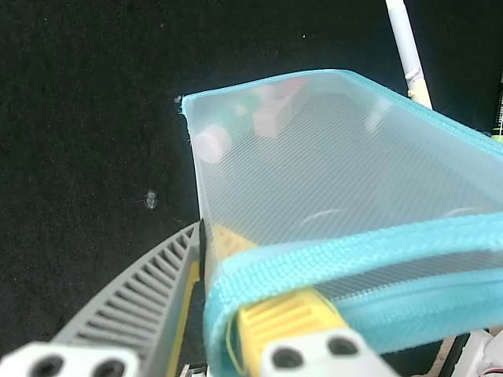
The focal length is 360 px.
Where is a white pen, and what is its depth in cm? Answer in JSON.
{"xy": [405, 43], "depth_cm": 28.3}
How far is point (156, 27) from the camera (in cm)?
28.0
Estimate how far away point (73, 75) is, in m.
0.281
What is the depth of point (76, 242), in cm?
28.8
